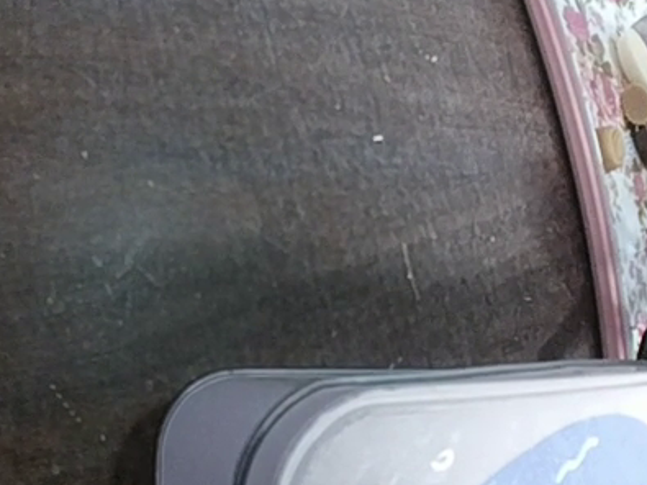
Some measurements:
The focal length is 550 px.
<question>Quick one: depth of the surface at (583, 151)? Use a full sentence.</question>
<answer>Along the camera's viewing axis, the surface at (583, 151) is 8.9 inches out.</answer>
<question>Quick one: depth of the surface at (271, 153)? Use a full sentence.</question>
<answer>Along the camera's viewing axis, the surface at (271, 153) is 6.0 inches out.</answer>
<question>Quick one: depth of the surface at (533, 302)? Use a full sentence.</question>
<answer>Along the camera's viewing axis, the surface at (533, 302) is 8.2 inches out.</answer>
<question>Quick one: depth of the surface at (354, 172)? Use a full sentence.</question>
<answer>Along the camera's viewing axis, the surface at (354, 172) is 6.6 inches out.</answer>
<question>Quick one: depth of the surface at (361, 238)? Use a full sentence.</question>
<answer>Along the camera's viewing axis, the surface at (361, 238) is 6.5 inches out.</answer>
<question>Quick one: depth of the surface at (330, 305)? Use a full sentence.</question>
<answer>Along the camera's viewing axis, the surface at (330, 305) is 6.1 inches out.</answer>
